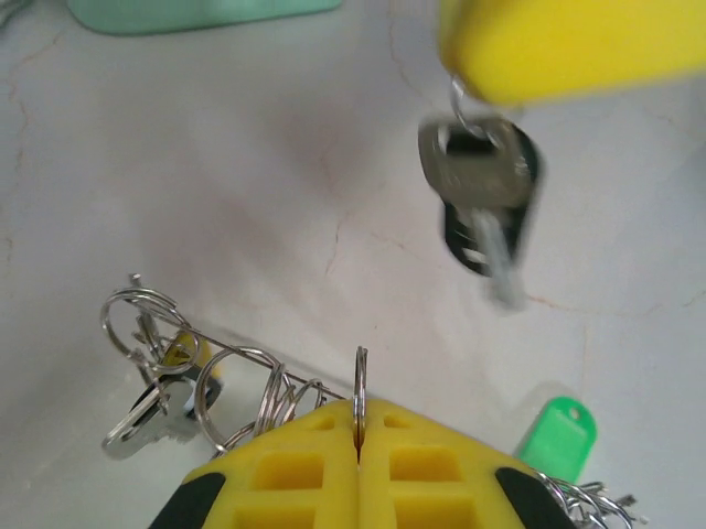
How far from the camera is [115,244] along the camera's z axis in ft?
0.68

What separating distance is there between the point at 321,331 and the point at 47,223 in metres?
0.14

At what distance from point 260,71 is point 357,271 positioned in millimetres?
185

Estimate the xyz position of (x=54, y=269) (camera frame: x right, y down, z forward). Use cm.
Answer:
(-13.7, 0.2, 19.6)

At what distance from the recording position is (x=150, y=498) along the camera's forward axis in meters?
0.15

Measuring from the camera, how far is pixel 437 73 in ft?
1.12

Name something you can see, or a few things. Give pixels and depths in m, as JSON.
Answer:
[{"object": "green key", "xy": [557, 438], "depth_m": 0.177}, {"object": "tabletop", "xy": [276, 165], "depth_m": 0.256}]

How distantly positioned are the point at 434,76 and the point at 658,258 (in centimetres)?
20.3

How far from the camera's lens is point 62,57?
0.951 feet

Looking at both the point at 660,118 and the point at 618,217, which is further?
the point at 660,118

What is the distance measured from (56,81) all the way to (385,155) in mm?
216

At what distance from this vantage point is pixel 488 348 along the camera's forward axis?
0.661ft

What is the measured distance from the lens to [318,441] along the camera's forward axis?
7.4cm

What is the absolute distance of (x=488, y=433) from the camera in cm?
17.8

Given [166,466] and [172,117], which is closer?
[166,466]

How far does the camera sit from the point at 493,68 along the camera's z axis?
0.07 meters

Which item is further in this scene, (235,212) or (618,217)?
(618,217)

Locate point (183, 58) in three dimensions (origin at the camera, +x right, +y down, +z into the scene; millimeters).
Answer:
(-122, -147, 308)
